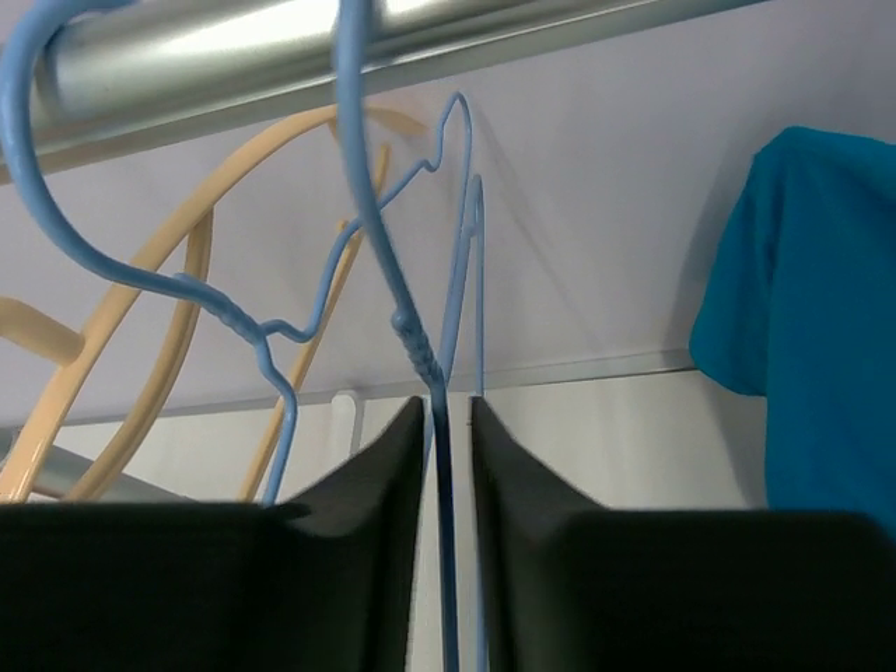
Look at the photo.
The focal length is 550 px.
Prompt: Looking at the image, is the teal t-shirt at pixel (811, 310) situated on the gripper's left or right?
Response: Right

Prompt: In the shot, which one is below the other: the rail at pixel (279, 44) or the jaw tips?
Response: The jaw tips

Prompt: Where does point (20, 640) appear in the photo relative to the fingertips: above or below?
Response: Below

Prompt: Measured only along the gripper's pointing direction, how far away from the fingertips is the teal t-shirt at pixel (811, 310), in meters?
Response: 0.127 meters

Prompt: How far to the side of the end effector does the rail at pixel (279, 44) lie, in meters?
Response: 0.024 meters left

